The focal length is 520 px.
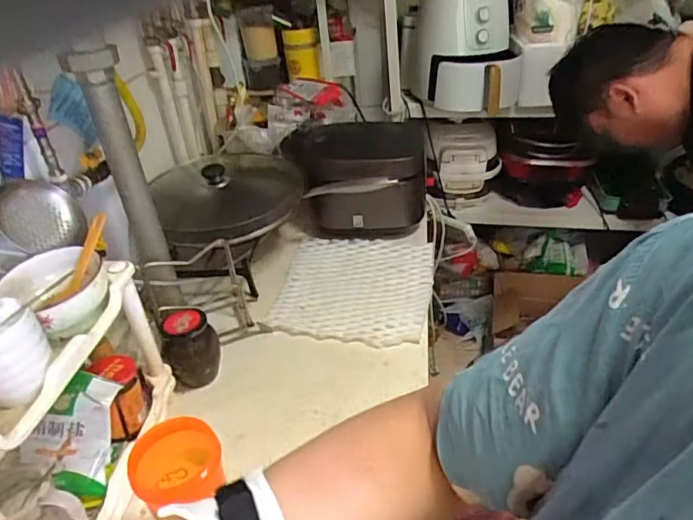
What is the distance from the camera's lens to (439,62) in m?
1.42

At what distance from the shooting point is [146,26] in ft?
3.58

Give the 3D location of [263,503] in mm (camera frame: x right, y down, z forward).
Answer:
(-53, 154, 330)

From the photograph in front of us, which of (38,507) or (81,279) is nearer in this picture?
(38,507)

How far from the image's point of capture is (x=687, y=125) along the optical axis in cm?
105.9

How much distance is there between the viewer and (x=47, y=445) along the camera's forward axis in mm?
638

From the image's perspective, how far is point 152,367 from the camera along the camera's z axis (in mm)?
788

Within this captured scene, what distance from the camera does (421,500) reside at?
344 millimetres

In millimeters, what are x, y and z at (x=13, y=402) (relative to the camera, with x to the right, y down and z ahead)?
(-342, 146, 541)

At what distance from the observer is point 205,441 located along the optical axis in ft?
1.86

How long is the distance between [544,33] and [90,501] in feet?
5.22

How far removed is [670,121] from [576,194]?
783 mm

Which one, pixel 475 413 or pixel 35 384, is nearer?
pixel 475 413

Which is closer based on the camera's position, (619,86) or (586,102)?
(619,86)

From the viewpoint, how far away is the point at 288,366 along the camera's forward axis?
86.2 centimetres

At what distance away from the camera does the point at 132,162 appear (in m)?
0.86

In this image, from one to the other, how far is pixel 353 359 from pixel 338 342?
54mm

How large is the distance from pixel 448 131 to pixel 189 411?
1.26 metres

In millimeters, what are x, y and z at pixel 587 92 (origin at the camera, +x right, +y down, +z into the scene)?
(487, -338, 1040)

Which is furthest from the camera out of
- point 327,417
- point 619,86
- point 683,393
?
point 619,86

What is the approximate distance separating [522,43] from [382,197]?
2.676ft

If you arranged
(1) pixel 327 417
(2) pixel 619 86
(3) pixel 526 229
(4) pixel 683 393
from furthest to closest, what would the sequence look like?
(3) pixel 526 229
(2) pixel 619 86
(1) pixel 327 417
(4) pixel 683 393

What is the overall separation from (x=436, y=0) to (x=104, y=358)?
1.28 metres
